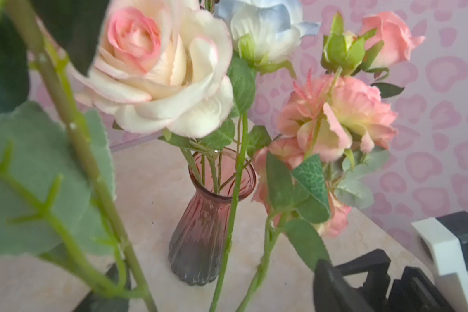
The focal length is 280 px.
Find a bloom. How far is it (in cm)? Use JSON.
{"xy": [157, 81], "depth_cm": 12.5}
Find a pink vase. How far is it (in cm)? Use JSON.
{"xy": [198, 239], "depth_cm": 42.3}
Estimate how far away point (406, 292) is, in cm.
28.0
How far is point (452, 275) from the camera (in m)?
0.218
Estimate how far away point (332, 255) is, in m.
0.587
